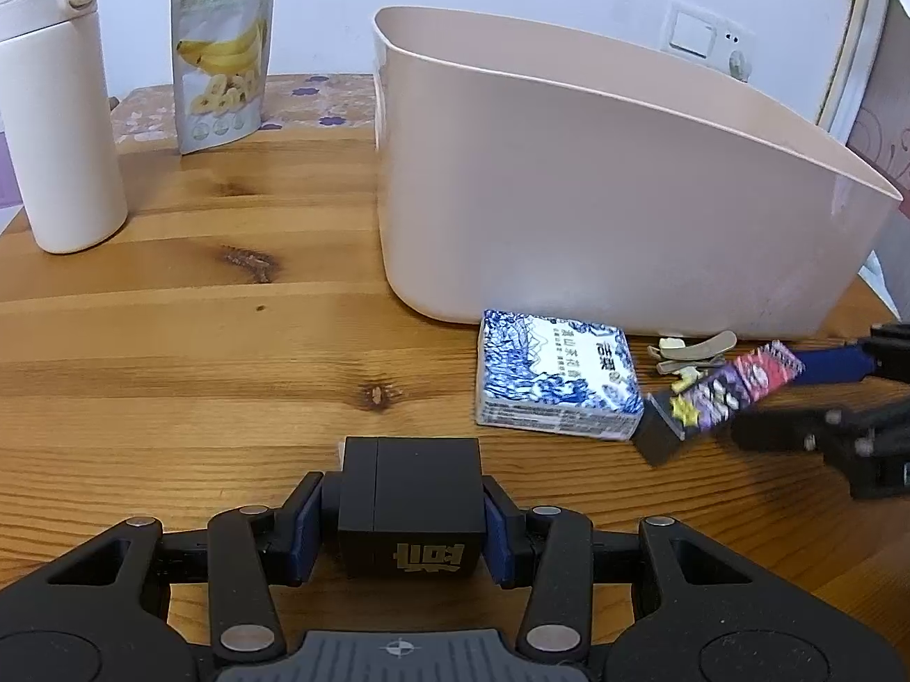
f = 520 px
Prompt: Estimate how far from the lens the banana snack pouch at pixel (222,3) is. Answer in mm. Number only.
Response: 296

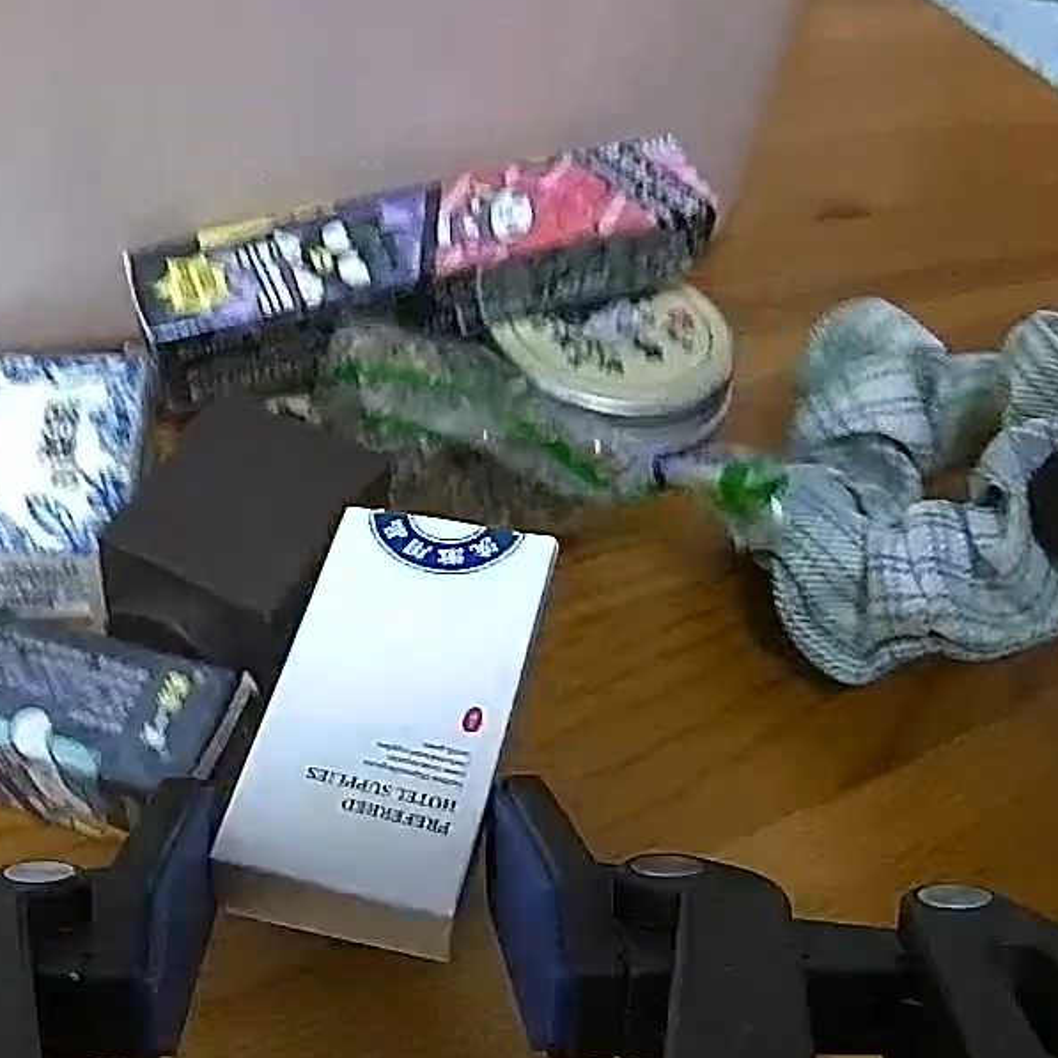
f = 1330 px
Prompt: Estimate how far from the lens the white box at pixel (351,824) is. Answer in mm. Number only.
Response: 143

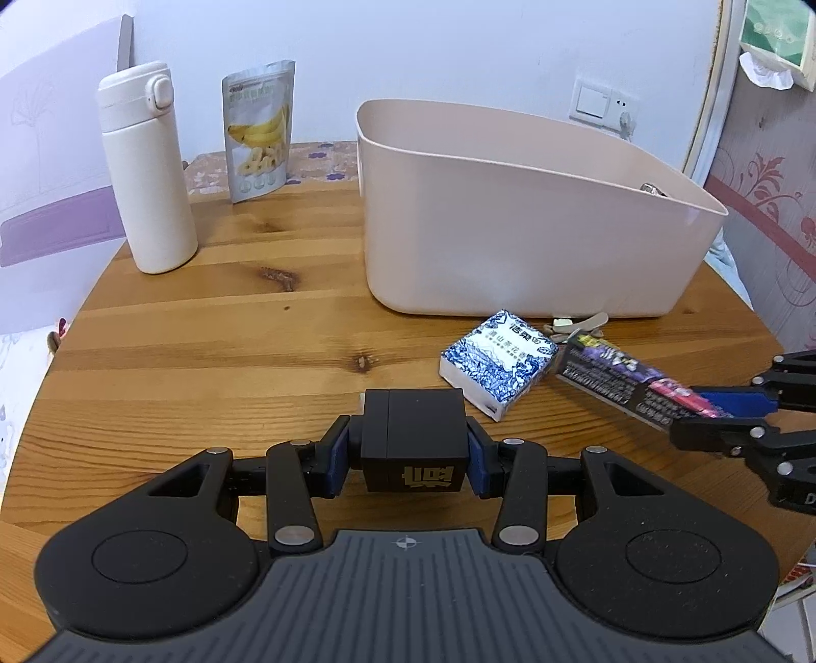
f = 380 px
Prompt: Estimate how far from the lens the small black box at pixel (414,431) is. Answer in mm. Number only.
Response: 129

